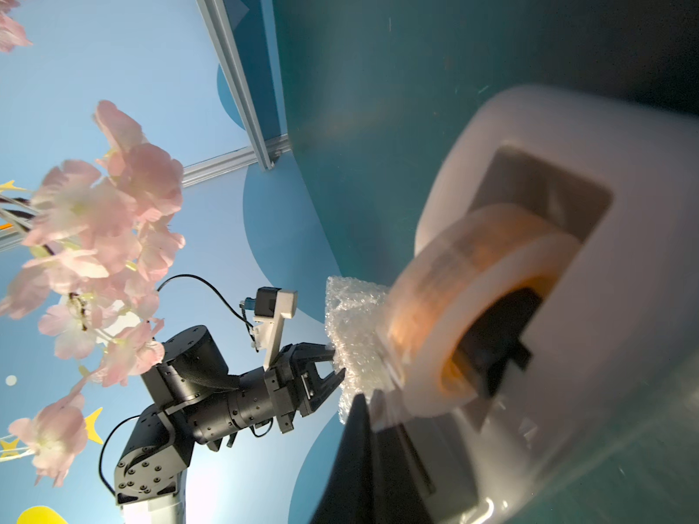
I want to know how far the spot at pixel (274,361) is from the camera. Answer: roughly 378 mm
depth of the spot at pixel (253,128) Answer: roughly 660 mm
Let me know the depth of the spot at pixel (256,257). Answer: roughly 861 mm
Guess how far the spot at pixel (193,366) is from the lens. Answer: roughly 341 mm
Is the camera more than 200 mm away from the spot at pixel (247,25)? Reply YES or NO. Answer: YES
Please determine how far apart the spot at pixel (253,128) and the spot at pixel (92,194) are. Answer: roughly 591 mm
